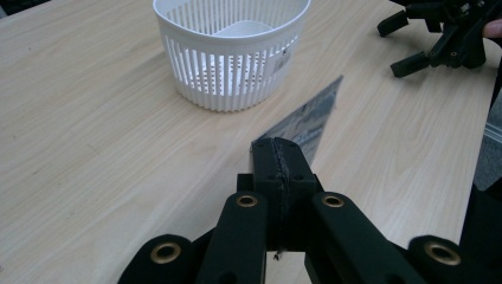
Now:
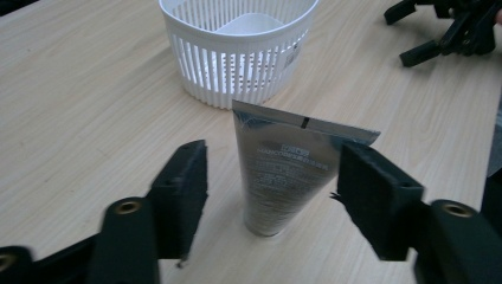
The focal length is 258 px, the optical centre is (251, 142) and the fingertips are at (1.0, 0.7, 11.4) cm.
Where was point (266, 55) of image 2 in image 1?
[255, 57]
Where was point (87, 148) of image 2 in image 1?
[77, 143]
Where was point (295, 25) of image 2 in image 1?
[283, 30]
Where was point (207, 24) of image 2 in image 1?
[202, 28]
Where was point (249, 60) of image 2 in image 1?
[237, 63]
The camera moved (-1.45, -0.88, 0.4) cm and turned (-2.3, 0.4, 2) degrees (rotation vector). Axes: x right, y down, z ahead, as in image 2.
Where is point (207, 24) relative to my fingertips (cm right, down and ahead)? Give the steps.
Same point in image 1: (202, 28)
Lens distortion: small
With the camera's turn undone = (202, 28) rotated by (2.3, -0.4, -2) degrees = (195, 17)
Shift in x = 195 - 207 = -12 px
Pixels from centre = 195 - 251 = -56 px
Depth = (focal length * move right - pixels from centre * move ahead) / shift = (258 * (-1.45) - (-56) * 0.4) / (-12) = (-374.1 - (-22.4)) / (-12) = -351.7 / (-12) = 29.3 cm
Right of the camera = (x - centre x) * depth / focal length = (207 - 251) * 29.3 / 258 = -5.0 cm
Down from the camera = (y - centre y) * depth / focal length = (24 - 142) * 29.3 / 258 = -13.4 cm
Offset = (right, down, depth) - fingertips = (-5.0, -13.4, 29.3) - (1.0, 0.7, 11.4) = (-6.0, -14.1, 17.9) cm
Between the fingers? no
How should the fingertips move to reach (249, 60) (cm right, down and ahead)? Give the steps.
Same point in image 1: (237, 63)
Lens distortion: small
With the camera's turn undone = (237, 63) rotated by (2.3, -0.4, -2) degrees = (232, 52)
Shift in x = 232 - 249 = -17 px
Pixels from centre = 232 - 251 = -19 px
Depth = (focal length * move right - pixels from centre * move ahead) / shift = (258 * (-1.45) - (-19) * 0.4) / (-17) = (-374.1 - (-7.6)) / (-17) = -366.5 / (-17) = 21.6 cm
Right of the camera = (x - centre x) * depth / focal length = (249 - 251) * 21.6 / 258 = -0.2 cm
Down from the camera = (y - centre y) * depth / focal length = (60 - 142) * 21.6 / 258 = -6.9 cm
Offset = (right, down, depth) - fingertips = (-0.2, -6.9, 21.6) - (1.0, 0.7, 11.4) = (-1.2, -7.6, 10.2) cm
Between the fingers? no
